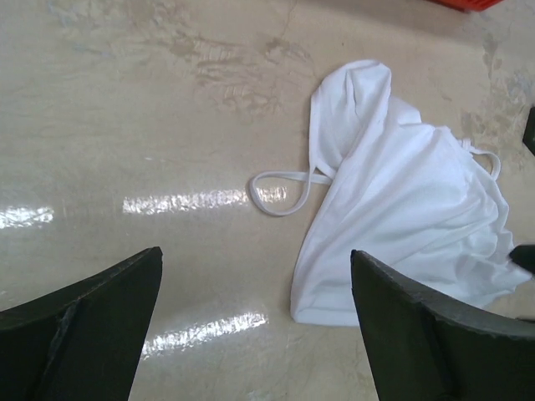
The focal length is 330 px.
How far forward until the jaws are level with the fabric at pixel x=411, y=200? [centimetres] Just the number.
11.7

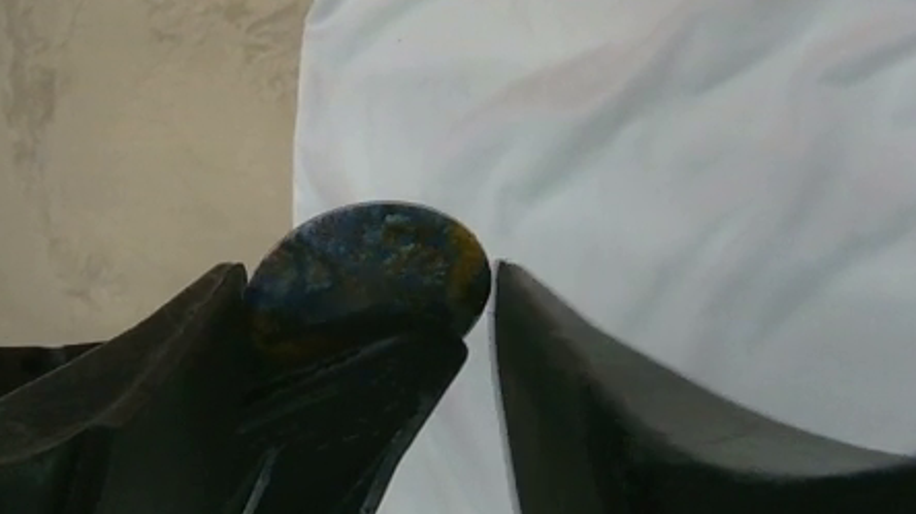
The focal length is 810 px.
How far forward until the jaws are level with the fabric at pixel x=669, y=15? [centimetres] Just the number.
13.7

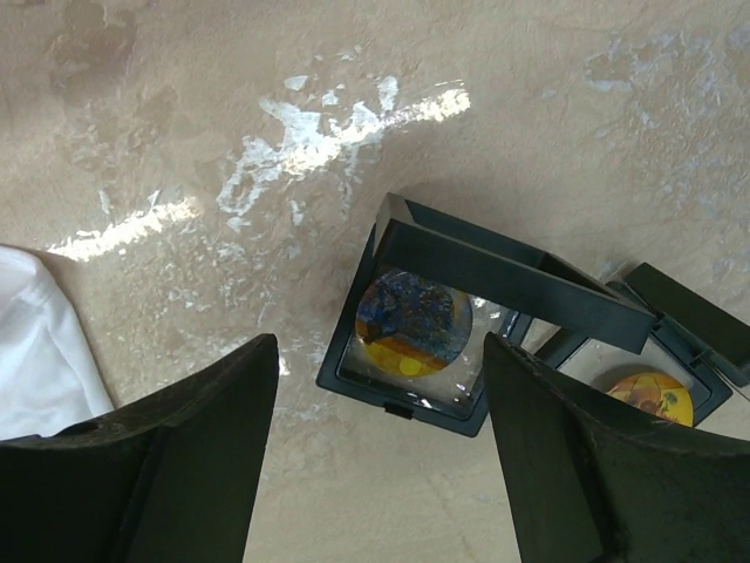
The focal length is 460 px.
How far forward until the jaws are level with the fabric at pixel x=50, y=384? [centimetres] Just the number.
0.7

